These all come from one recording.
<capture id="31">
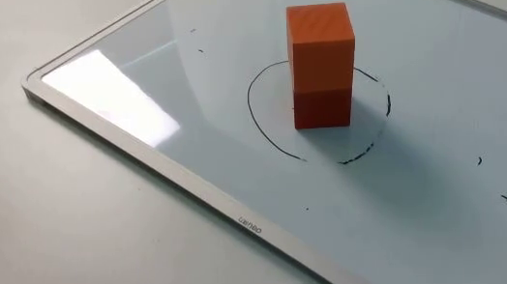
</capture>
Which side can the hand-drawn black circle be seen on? right
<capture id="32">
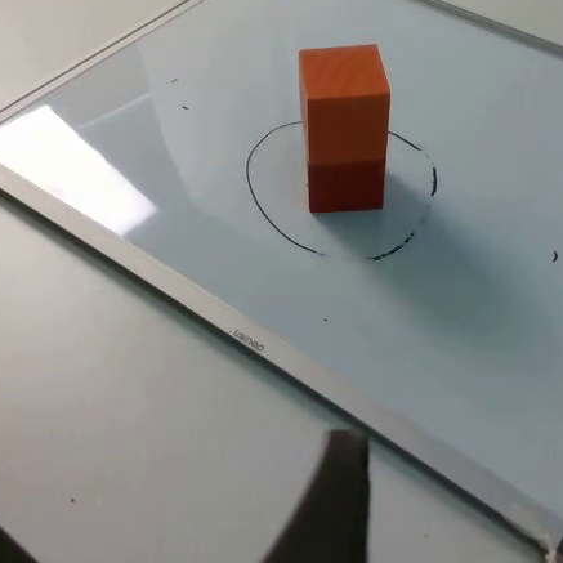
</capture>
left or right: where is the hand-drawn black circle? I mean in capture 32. right
